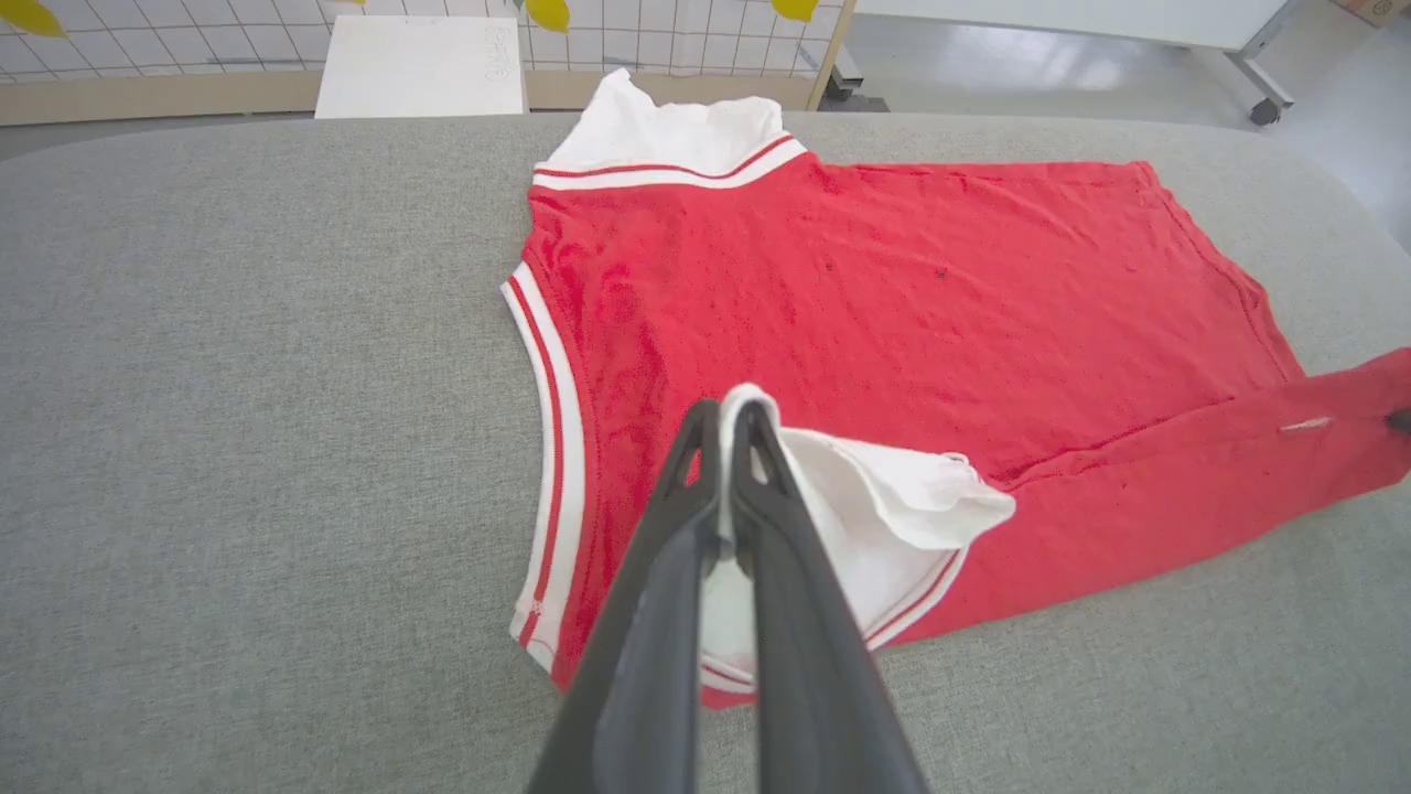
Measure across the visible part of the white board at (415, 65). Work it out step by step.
Physical span ≈ 22.3 cm
Edges: (325, 67), (520, 63)
Span in pixels = √((520 − 325)² + (67 − 63)²) = 195 px
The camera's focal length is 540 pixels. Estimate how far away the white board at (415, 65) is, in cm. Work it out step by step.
Distance = focal length × physical span ÷ span in pixels = 540 × 22.3 ÷ 195 = 61.8 cm
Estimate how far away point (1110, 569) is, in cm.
22.9
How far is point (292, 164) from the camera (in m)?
0.269
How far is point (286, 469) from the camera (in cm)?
19.7
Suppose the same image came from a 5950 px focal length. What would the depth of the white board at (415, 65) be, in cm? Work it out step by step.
Distance = focal length × physical span ÷ span in pixels = 5950 × 22.3 ÷ 195 = 680.4 cm
